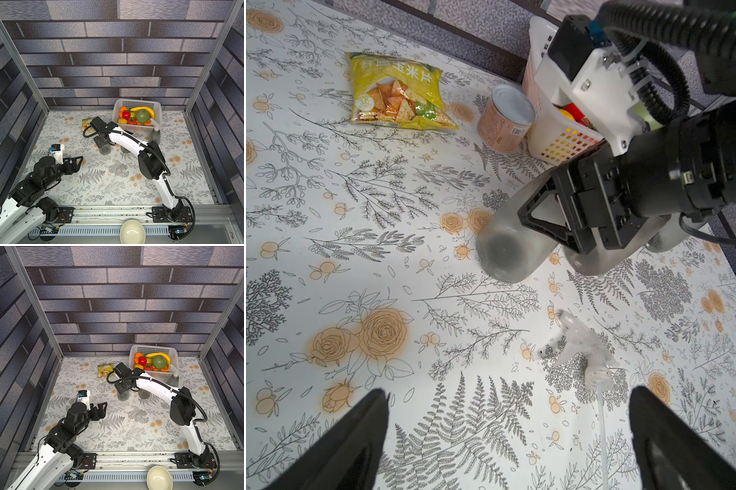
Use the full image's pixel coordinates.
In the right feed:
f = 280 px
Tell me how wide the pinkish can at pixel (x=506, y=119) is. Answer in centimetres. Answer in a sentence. The pinkish can at pixel (x=506, y=119) has a width of 7.1 cm.
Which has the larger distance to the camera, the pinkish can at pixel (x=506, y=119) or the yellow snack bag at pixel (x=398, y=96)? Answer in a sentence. Of the pinkish can at pixel (x=506, y=119) and the yellow snack bag at pixel (x=398, y=96), the more distant from the viewpoint is the pinkish can.
